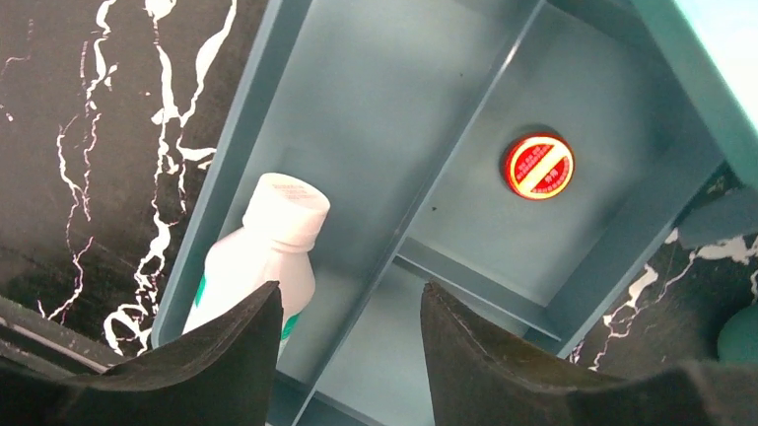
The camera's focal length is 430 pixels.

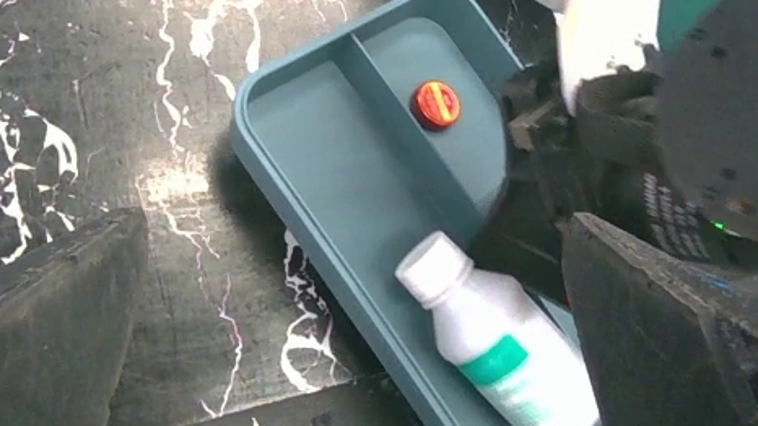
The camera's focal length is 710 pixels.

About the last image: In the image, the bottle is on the right.
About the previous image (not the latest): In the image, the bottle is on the left.
